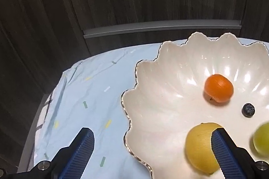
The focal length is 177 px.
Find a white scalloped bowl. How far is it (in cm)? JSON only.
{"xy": [169, 89], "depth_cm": 28.0}
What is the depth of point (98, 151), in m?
0.233
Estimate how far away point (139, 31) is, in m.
0.584
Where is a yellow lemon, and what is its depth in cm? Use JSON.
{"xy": [199, 150], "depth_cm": 17.6}
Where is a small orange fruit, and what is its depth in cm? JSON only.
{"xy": [218, 88], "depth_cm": 24.0}
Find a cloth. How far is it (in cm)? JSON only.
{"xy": [97, 103], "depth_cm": 29.3}
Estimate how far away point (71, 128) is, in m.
0.260
